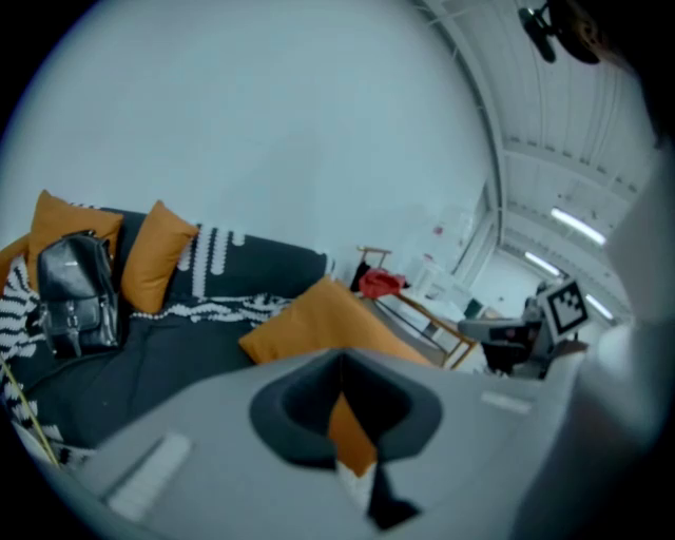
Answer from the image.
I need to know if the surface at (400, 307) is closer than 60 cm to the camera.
Nope

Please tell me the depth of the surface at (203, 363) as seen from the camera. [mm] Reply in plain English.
The range from the camera to the surface at (203, 363) is 323 mm.

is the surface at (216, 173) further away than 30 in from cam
Nope

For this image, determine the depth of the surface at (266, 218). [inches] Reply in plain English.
From the lens, the surface at (266, 218) is about 24.9 in away.

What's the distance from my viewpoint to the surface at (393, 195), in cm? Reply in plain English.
The estimated depth of the surface at (393, 195) from the camera is 92.3 cm.

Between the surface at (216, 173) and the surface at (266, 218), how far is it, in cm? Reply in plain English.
Measured point to point, the surface at (266, 218) and the surface at (216, 173) are 26.9 cm apart.

